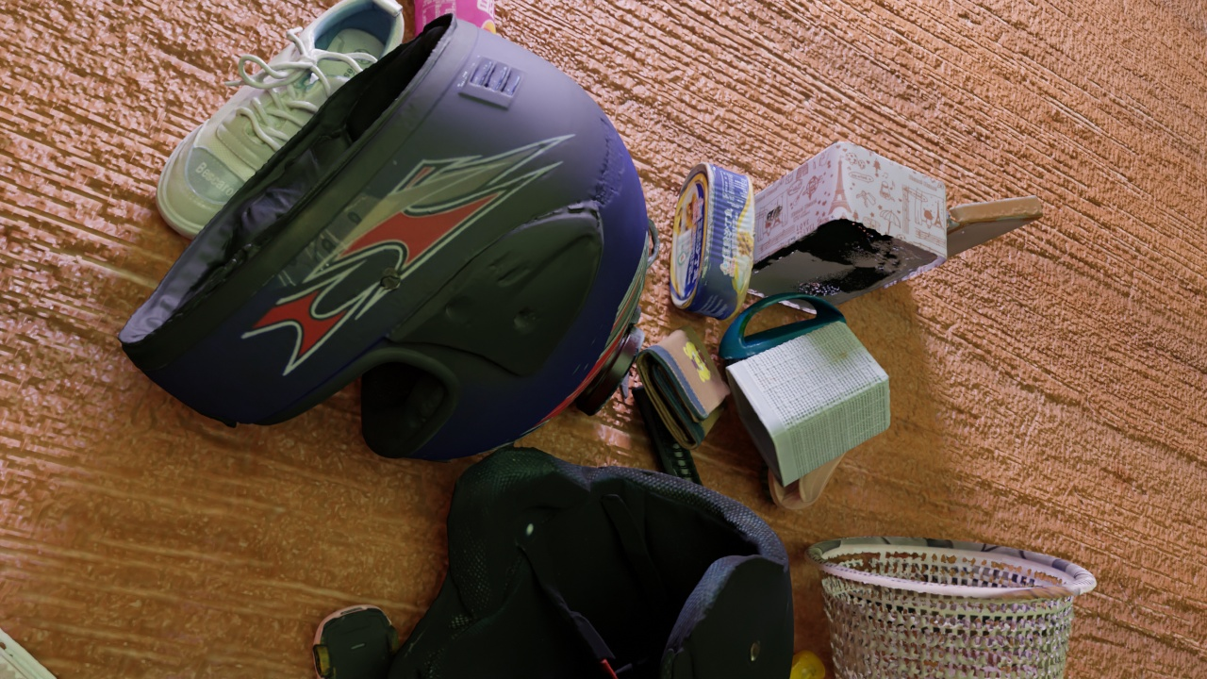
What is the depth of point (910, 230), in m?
0.778
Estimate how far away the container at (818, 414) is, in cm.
74.2
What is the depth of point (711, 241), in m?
0.776
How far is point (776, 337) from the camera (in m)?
0.787
